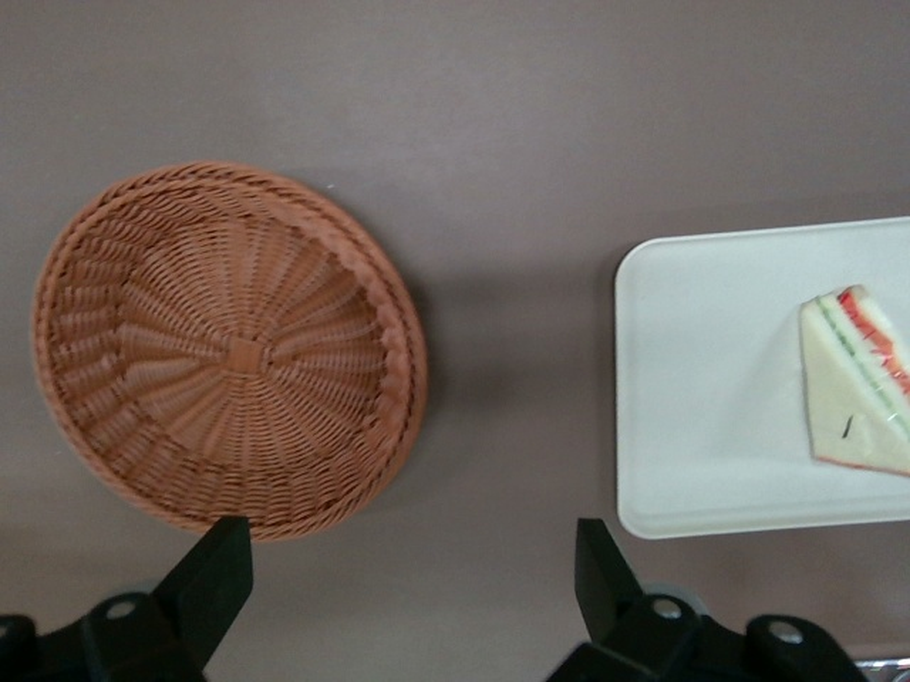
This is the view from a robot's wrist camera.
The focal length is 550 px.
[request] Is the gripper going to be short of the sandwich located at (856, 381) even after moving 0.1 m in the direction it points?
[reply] yes
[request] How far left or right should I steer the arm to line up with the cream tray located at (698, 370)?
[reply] right by 0.213 m
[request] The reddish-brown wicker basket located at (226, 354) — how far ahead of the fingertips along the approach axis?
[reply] about 0.287 m
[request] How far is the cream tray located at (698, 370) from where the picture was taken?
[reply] about 0.457 m
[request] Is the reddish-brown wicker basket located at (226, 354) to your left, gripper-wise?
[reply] yes
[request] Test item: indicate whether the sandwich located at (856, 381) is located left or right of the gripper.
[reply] right
